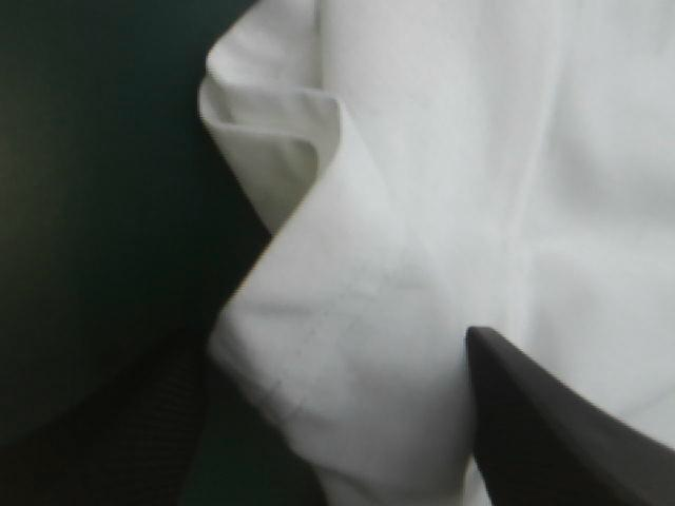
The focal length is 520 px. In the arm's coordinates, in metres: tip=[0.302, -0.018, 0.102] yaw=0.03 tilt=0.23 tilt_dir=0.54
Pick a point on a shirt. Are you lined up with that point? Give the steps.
Shirt: pixel (348, 315)
Going straight down, the gripper lands at: (340, 364)
Gap right in the picture ≈ -0.001 m
Gap up in the picture ≈ 0.020 m
Picture right, in the arm's axes = (cos(yaw), sin(yaw)) = (cos(0.03), sin(0.03)) = (1.000, 0.030)
Picture up, in the arm's axes = (-sin(yaw), cos(yaw)) = (-0.030, 1.000)
Move = gap right × picture right + gap up × picture up = -0.001 × (1.000, 0.030) + 0.020 × (-0.030, 1.000) = (-0.002, 0.020) m
Target = tip + move = (0.302, -0.018) + (-0.002, 0.020) = (0.300, 0.002) m
Length of the move = √((-0.002)² + 0.020²) = 0.02010 m
Lined up (within 0.02 m)? 0.02010 ≥ 0.02, so no
